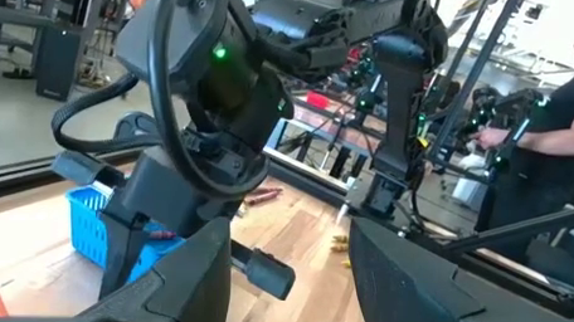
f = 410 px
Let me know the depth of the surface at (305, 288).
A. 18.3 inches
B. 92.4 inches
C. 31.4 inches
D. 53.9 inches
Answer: A
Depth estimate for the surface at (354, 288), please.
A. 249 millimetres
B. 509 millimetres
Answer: B
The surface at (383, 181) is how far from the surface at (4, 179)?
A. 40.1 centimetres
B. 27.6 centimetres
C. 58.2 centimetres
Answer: C
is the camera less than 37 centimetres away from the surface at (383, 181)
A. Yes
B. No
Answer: B
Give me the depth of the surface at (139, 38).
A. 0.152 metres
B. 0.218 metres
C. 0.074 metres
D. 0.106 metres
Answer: B
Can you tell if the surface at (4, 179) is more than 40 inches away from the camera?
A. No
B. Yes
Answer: A
